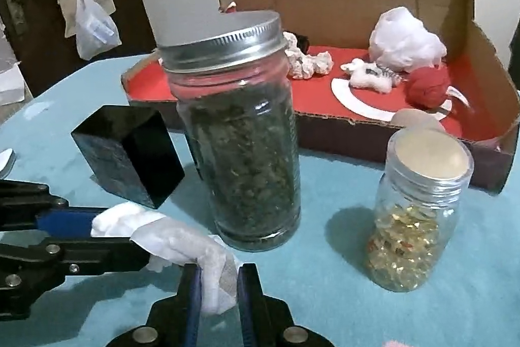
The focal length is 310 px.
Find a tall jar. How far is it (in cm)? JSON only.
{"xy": [229, 82], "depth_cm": 11.6}
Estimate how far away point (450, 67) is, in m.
0.297
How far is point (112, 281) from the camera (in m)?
0.192
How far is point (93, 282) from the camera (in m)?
0.194
